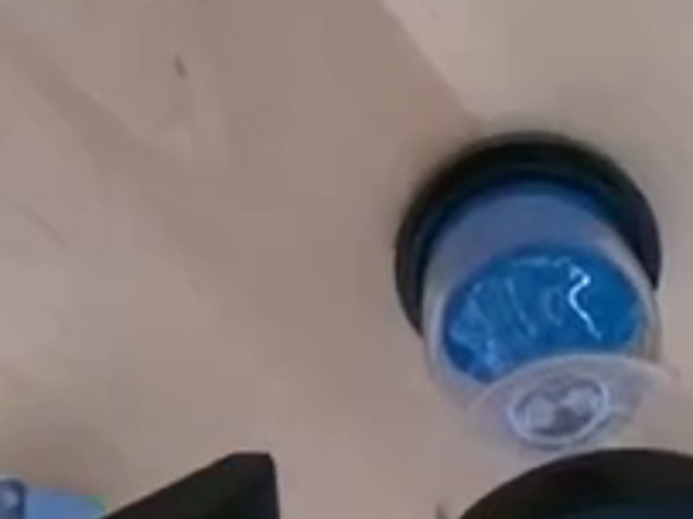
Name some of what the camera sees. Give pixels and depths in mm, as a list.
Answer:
- blue-sand hourglass (541, 336): 164 mm

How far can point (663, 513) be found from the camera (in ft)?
0.315

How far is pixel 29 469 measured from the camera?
0.222 metres

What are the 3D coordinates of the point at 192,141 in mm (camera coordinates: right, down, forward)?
(-24, -19, 191)

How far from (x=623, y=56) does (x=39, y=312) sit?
0.110 meters

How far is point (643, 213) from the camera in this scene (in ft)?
0.610

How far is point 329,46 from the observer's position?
18.3 cm

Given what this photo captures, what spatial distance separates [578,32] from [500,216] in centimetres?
3.3

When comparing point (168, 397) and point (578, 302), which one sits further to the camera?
point (168, 397)

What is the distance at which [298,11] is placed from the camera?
0.592 feet

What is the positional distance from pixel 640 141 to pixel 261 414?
0.284 ft

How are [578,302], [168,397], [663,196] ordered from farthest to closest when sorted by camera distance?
[168,397], [663,196], [578,302]

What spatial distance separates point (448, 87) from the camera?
18.4cm

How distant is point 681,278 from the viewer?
0.640 ft

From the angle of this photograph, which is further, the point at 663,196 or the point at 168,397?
the point at 168,397

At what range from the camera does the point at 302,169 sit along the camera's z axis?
0.192 metres

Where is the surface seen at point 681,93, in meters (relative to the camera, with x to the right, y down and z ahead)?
(0.056, -0.028, 0.181)

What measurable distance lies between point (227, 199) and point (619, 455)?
0.106m
